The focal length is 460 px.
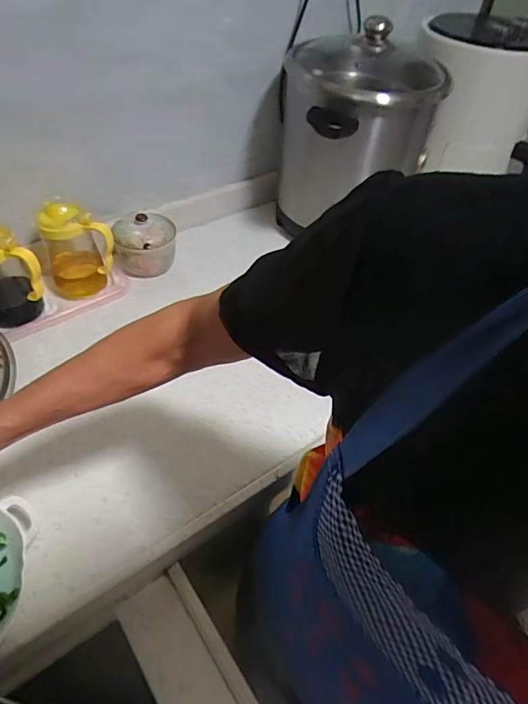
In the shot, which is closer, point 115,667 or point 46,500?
point 115,667

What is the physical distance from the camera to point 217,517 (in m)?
0.550

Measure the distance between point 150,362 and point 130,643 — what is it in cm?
32.7

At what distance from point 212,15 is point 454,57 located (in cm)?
44.2

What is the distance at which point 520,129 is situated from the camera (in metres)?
0.899

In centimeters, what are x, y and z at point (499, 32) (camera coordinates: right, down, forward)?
(42.5, -57.7, 83.0)

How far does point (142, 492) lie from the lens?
1.889ft

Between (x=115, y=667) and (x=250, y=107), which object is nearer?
(x=115, y=667)

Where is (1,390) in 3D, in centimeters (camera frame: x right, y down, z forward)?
(-35.6, 5.2, 62.3)

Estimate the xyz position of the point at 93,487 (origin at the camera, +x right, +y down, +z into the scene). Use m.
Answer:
(-0.215, 0.170, 0.578)

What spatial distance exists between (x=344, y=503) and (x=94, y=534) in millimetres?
400

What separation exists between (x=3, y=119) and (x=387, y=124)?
1.872 ft

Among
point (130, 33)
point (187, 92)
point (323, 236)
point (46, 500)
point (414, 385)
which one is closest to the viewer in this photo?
point (414, 385)

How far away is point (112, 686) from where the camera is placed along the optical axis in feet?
1.568

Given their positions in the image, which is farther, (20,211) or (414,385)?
(20,211)

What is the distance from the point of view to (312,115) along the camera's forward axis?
2.309ft

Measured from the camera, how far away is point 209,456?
618mm

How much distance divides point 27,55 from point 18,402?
0.488 meters

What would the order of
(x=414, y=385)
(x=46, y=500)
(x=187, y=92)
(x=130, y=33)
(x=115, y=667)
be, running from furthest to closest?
(x=187, y=92)
(x=130, y=33)
(x=46, y=500)
(x=115, y=667)
(x=414, y=385)

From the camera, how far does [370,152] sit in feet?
2.555

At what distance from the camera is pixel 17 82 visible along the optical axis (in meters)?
0.627

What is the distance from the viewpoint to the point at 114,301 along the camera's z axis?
797 mm

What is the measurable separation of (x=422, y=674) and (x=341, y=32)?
982 mm
